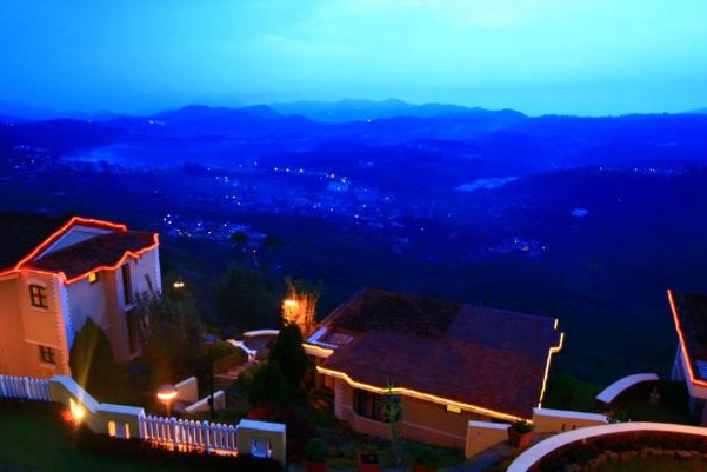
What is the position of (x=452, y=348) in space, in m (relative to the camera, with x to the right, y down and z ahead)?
(3.20, 3.83, 20.83)

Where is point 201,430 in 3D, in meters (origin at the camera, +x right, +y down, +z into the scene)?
(-3.55, 4.53, 13.54)

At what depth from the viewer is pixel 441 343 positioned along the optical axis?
2133cm

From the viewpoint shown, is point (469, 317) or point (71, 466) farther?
point (469, 317)

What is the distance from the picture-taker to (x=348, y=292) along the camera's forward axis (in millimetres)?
62113

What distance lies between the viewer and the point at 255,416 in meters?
16.6

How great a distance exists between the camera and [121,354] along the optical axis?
21637 millimetres

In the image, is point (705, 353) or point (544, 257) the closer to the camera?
point (705, 353)

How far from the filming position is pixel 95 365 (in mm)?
18864

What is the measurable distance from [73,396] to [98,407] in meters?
1.07

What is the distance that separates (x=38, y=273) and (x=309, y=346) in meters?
9.61

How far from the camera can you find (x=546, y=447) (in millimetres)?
13112

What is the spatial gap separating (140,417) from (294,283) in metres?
17.3

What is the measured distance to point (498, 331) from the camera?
22.9 m

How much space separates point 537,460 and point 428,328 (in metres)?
10.0

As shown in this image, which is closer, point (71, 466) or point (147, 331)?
point (71, 466)

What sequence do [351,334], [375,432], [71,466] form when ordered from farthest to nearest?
[351,334]
[375,432]
[71,466]

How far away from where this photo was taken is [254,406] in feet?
55.7

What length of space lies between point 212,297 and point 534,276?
44984mm

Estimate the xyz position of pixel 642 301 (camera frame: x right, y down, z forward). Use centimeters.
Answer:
(3003, 716, 6872)

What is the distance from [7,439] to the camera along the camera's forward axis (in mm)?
13336

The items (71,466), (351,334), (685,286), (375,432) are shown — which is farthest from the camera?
(685,286)

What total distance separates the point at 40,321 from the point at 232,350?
24.6 ft
